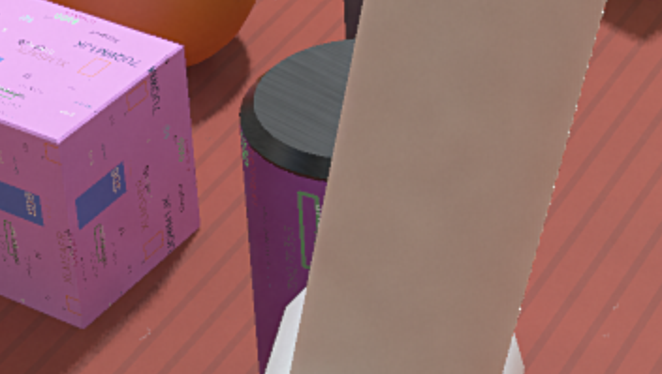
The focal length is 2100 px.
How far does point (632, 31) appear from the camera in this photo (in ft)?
2.641

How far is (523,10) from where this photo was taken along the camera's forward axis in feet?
1.242

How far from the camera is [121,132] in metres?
0.657

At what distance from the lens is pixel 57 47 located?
67.3 cm

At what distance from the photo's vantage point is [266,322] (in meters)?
0.580
